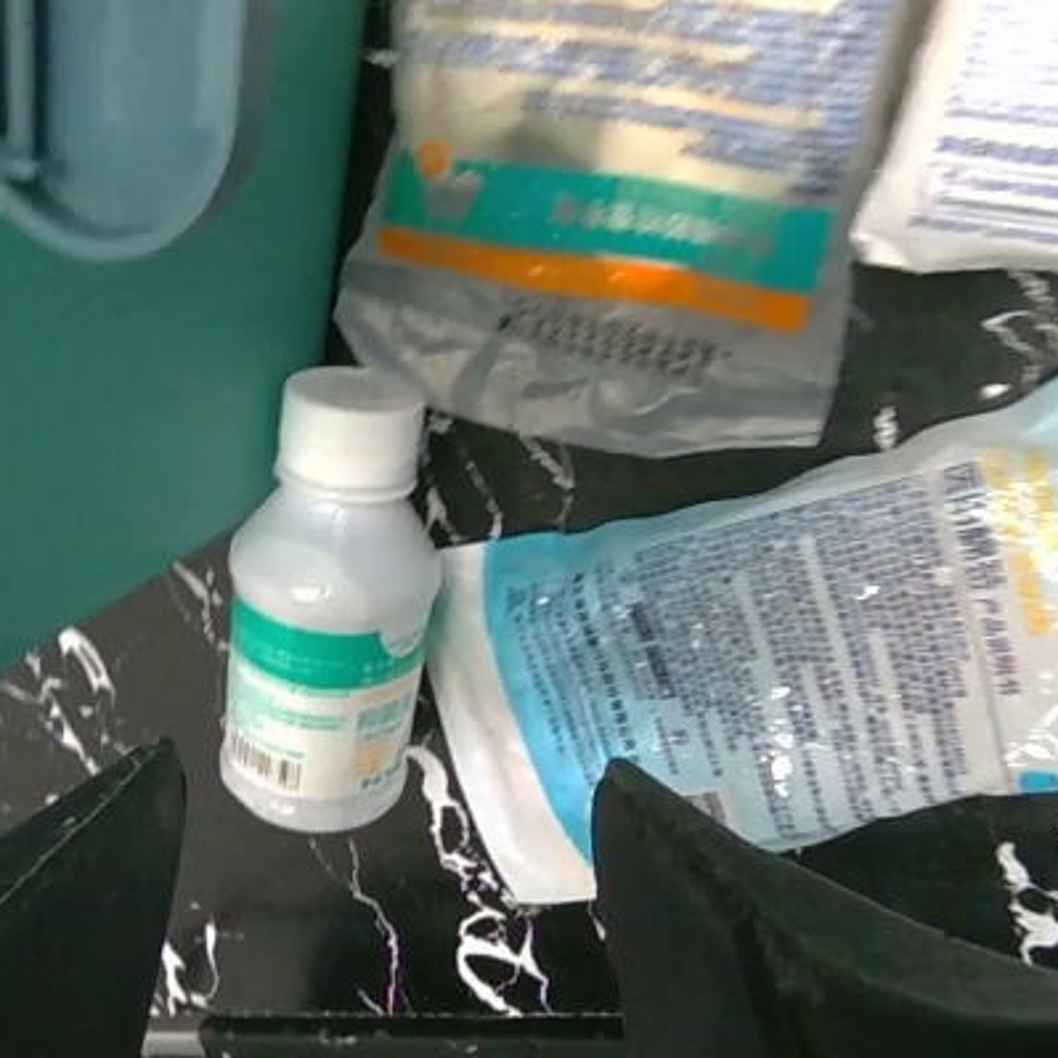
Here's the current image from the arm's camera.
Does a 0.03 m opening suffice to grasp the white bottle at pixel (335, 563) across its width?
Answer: no
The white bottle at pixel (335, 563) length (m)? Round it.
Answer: 0.10 m or so.
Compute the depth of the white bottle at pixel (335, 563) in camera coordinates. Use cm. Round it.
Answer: I'd say 21 cm.
